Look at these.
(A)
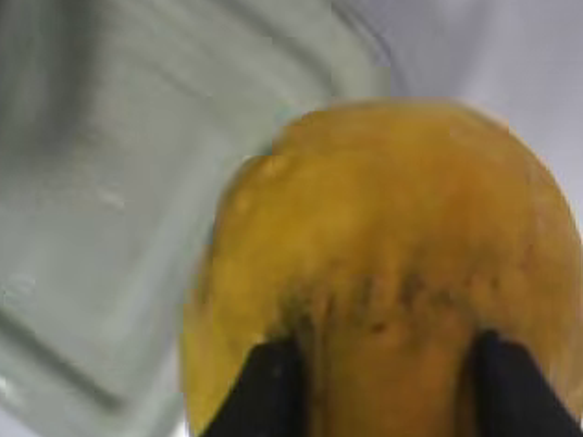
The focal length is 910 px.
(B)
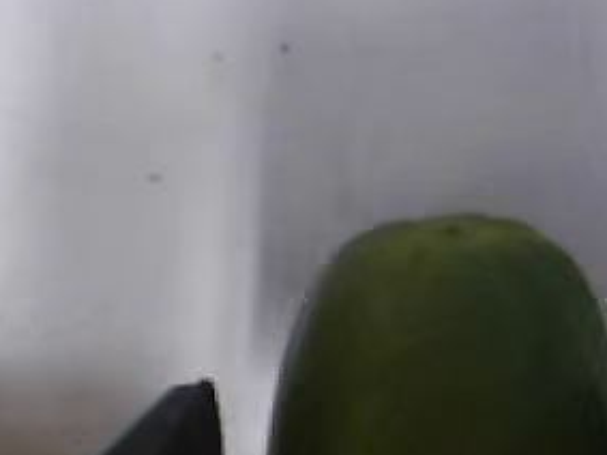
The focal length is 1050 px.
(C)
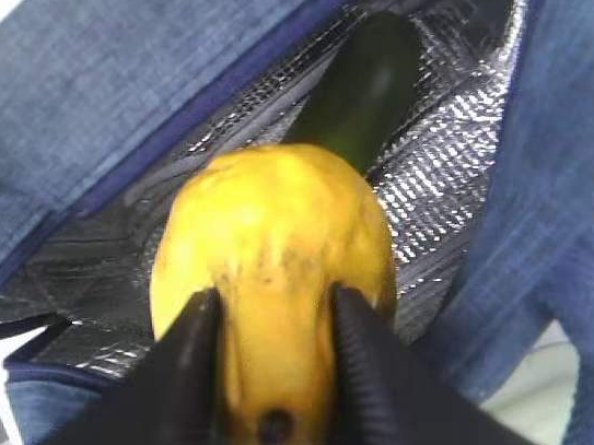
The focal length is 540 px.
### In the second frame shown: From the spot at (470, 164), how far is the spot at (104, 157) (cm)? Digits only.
4.8

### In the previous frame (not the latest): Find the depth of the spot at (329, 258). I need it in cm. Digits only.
14.1

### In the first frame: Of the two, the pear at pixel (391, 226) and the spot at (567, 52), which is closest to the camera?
pear at pixel (391, 226)

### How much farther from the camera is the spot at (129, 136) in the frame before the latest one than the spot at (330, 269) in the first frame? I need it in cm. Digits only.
2.9

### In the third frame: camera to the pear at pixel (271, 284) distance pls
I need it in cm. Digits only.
10.6

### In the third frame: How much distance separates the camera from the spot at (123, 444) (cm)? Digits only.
6.5

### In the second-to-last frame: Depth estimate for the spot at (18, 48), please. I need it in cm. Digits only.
14.3

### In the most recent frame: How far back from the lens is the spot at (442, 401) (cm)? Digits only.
7.6

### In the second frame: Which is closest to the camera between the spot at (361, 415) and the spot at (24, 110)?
spot at (361, 415)

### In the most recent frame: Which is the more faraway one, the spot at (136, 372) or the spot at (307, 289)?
spot at (307, 289)

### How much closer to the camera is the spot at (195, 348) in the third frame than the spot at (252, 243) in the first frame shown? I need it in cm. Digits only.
3.8

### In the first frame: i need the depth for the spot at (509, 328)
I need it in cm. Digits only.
11.8

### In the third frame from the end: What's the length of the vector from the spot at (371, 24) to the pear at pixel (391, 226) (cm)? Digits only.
19.3

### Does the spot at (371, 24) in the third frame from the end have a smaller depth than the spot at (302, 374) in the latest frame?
nope

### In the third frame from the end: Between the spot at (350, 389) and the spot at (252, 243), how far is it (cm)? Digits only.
3.1

